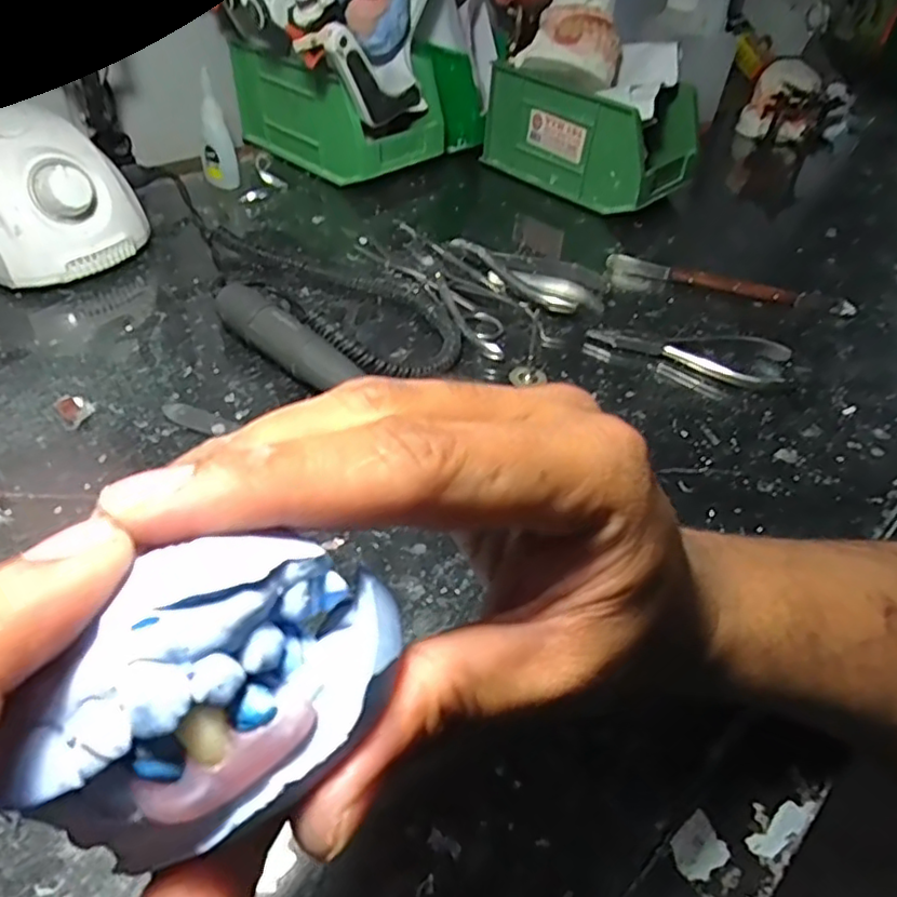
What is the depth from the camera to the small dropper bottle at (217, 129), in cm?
52.3
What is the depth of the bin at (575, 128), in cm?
58.6
